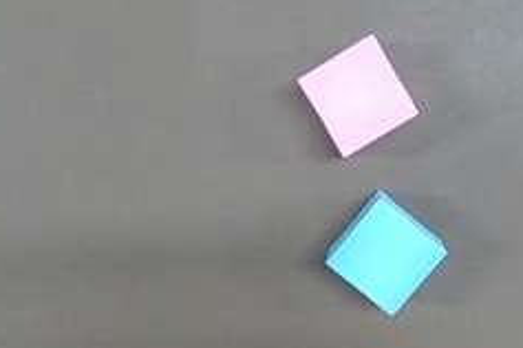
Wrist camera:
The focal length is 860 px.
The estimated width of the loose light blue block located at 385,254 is 6.2 centimeters.
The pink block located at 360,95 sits 57.2 centimeters from the camera.
